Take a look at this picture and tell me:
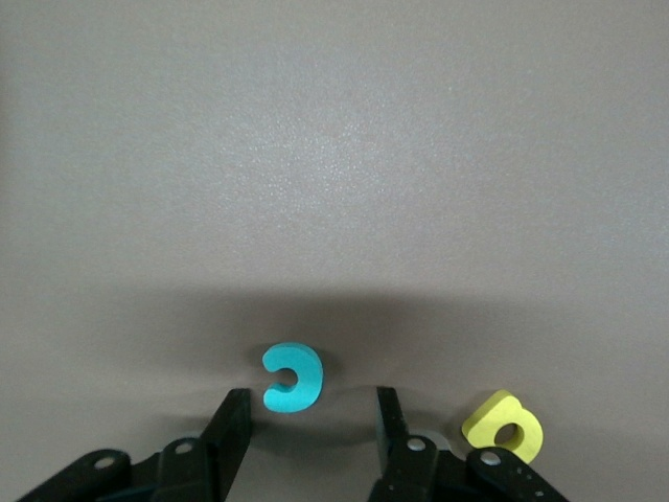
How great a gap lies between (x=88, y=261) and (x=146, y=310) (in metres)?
0.028

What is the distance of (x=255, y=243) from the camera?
0.152 meters

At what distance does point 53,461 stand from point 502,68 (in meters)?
0.227

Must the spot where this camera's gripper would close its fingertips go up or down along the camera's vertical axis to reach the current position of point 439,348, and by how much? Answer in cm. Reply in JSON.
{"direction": "up", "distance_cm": 2.7}

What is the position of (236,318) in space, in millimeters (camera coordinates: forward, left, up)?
(153, 38, -24)

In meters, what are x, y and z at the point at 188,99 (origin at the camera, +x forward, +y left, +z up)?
(0.151, 0.056, 0.058)

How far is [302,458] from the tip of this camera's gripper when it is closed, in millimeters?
19

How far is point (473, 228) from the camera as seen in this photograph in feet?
0.503

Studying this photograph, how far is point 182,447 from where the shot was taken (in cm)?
11.4

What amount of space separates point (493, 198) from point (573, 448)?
102mm

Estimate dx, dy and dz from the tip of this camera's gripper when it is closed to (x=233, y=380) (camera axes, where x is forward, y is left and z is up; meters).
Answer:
(-0.011, 0.029, 0.015)

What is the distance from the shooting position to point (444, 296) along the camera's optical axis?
154 millimetres

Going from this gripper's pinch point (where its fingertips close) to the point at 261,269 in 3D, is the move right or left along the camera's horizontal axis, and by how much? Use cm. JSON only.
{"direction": "left", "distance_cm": 1.8}

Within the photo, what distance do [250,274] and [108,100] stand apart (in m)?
0.084

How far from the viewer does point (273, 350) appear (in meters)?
0.148

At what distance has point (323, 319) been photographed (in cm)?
15.3

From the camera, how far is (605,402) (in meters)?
0.156

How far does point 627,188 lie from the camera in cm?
15.4

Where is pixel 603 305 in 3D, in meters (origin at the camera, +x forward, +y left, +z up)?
(0.155, -0.103, -0.019)

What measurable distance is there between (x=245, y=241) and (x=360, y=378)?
6.8cm

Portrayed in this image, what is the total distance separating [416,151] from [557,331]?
8.8 cm

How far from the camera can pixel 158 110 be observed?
151mm
